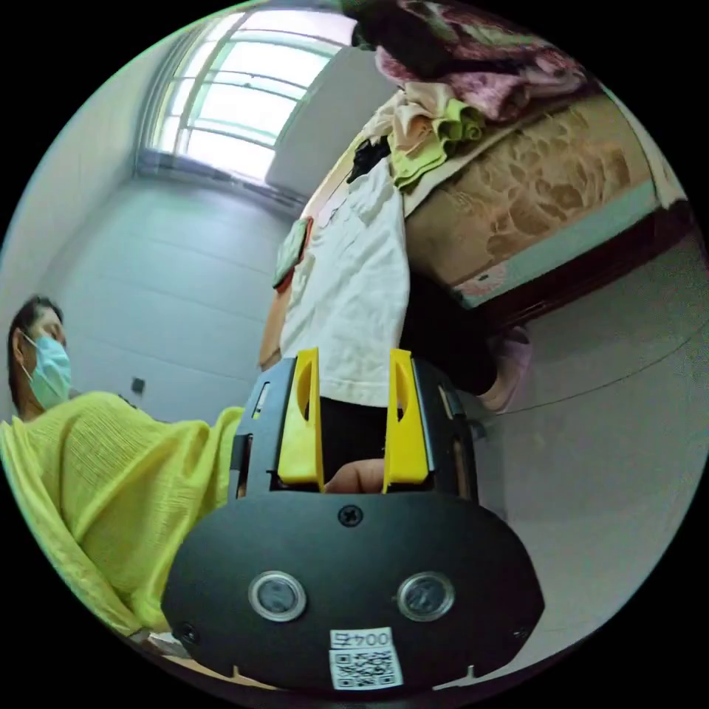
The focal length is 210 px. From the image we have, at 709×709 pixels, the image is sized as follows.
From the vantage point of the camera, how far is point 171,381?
1.036 meters

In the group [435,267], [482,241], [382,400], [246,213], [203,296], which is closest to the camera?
[382,400]

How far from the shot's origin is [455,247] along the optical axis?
257 millimetres

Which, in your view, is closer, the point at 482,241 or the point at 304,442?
the point at 304,442

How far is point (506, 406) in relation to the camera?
49.4 cm

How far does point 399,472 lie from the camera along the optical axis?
61 mm

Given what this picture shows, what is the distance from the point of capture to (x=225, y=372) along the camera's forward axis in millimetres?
1285

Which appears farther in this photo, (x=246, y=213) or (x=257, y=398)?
(x=246, y=213)

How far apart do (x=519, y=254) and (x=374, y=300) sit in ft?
0.787

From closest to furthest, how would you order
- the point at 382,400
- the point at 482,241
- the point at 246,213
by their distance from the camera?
the point at 382,400
the point at 482,241
the point at 246,213

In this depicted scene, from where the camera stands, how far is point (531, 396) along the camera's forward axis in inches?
17.59

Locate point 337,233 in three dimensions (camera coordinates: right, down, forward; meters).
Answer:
(-0.049, -0.348, 0.499)

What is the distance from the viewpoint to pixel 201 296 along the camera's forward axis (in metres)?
1.290

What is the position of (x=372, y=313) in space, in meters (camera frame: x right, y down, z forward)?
(0.020, -0.054, 0.232)

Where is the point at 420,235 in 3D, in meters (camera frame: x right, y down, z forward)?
(0.098, -0.187, 0.266)

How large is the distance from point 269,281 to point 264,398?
1905mm

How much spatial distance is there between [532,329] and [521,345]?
6.6 cm

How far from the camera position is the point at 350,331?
236 mm

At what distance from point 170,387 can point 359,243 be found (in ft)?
4.736

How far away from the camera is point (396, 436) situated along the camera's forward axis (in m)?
0.071

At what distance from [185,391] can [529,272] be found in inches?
65.72

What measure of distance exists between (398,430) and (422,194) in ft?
1.044

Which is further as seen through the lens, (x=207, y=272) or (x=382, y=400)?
(x=207, y=272)
